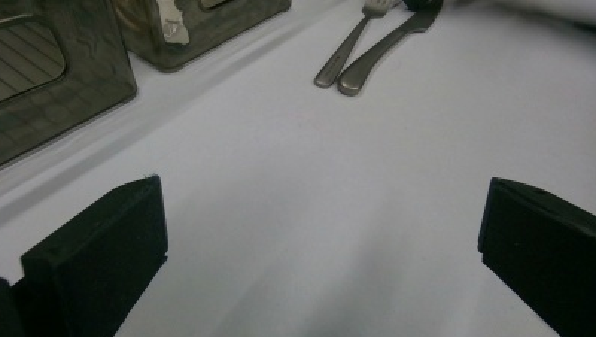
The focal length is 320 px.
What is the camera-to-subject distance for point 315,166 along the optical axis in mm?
185

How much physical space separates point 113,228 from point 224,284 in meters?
0.08

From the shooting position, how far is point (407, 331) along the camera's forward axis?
0.13 m

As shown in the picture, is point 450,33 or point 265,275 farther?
point 450,33

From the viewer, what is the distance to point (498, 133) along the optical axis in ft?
0.73

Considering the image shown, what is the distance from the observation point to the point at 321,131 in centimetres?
20.3

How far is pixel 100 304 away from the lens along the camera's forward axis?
0.06m

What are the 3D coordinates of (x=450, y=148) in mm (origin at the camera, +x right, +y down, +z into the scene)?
(97, -13, 207)

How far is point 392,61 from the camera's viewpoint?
26.4 centimetres

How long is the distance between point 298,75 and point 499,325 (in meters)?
0.19

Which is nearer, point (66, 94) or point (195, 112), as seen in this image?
point (66, 94)

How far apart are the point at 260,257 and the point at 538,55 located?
319 millimetres

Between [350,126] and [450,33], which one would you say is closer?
[350,126]

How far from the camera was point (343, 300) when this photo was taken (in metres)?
0.14

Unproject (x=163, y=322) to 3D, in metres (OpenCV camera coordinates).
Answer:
(-0.053, 0.060, 0.125)

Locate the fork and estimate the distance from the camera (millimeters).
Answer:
(346, 48), 263 millimeters

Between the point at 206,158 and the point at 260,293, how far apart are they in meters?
0.08

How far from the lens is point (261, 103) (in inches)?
8.39
